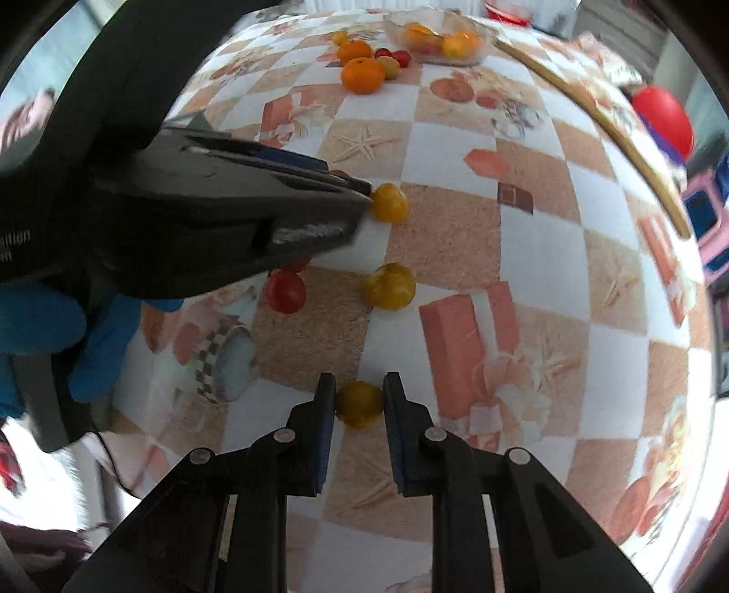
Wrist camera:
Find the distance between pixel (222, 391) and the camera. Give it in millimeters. 140
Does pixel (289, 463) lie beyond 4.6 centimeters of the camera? Yes.
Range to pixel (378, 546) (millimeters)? 107
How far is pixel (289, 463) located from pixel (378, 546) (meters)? 0.094
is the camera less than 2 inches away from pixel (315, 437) No.
